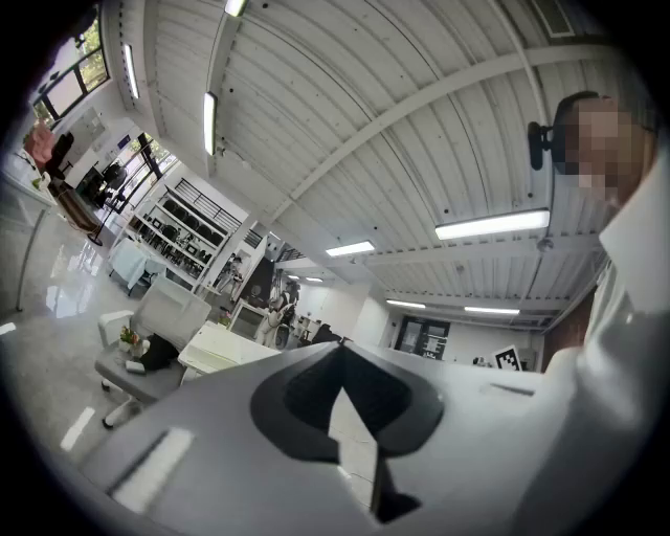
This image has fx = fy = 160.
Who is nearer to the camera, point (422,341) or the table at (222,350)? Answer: The table at (222,350) is nearer.
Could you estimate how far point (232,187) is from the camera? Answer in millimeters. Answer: 3259 millimeters or so.
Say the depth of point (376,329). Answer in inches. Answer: Around 194 inches.
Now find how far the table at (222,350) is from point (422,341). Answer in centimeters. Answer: I'd say 598 centimeters.
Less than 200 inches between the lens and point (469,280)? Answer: Yes
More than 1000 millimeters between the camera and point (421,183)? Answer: Yes
